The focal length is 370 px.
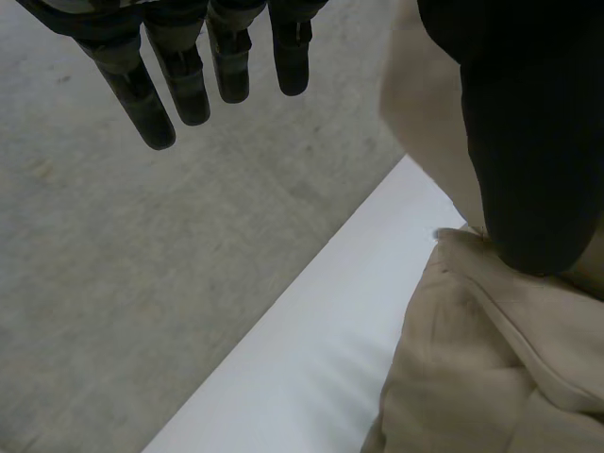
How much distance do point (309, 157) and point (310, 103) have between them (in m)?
0.10

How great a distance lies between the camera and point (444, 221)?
0.50m

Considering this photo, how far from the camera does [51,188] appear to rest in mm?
548

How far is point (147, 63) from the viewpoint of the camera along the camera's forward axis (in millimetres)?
597

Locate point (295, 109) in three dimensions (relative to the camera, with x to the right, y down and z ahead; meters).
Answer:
(-0.013, -0.226, 0.693)

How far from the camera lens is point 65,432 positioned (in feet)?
1.82

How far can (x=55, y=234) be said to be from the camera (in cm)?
55.0

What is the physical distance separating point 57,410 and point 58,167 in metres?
0.36

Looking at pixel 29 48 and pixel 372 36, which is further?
pixel 372 36

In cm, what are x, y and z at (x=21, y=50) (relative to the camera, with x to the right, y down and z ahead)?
(-41.0, -26.1, 53.5)

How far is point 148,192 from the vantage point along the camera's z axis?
0.60 m

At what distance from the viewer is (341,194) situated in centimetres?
72.7

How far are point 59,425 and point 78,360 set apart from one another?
9.8cm

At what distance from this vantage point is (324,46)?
715 mm

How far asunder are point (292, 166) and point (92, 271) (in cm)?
37.6

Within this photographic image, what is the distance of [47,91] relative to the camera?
21.52 inches

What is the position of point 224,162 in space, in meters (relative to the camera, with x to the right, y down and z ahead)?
(-0.137, -0.116, 0.644)

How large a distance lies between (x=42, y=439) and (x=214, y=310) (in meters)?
0.30

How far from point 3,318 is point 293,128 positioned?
21.41 inches

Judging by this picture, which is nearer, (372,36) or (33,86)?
(33,86)
